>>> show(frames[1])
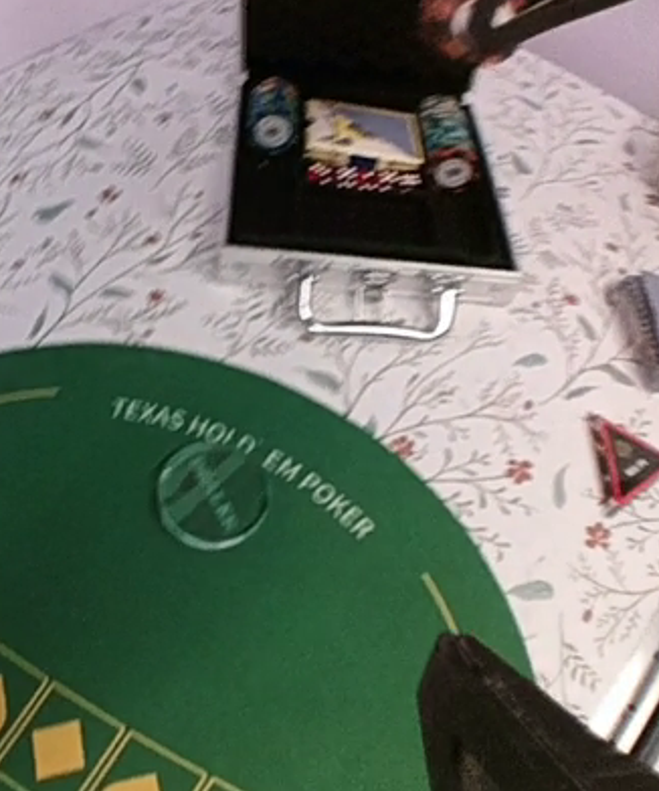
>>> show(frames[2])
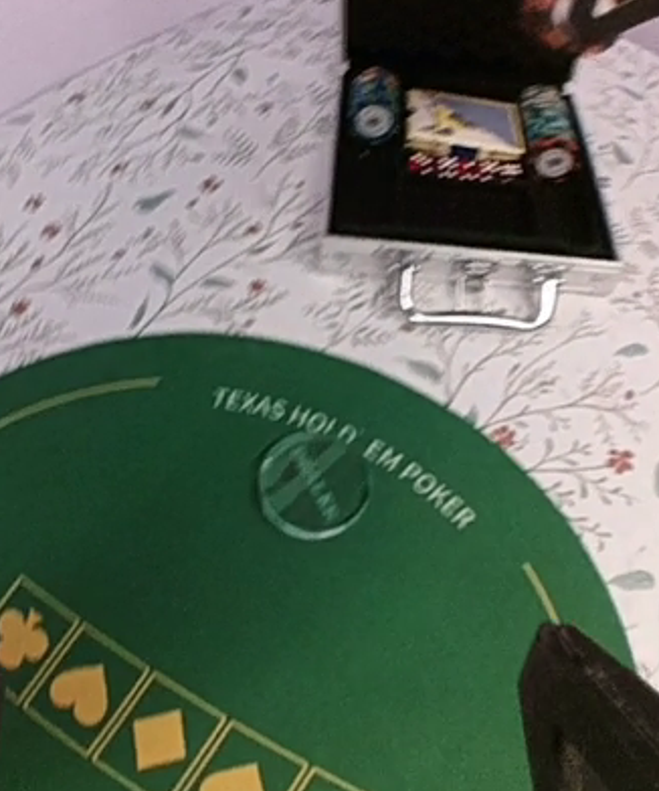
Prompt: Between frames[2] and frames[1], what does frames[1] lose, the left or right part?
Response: left

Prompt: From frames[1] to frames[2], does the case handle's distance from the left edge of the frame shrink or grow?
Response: grow

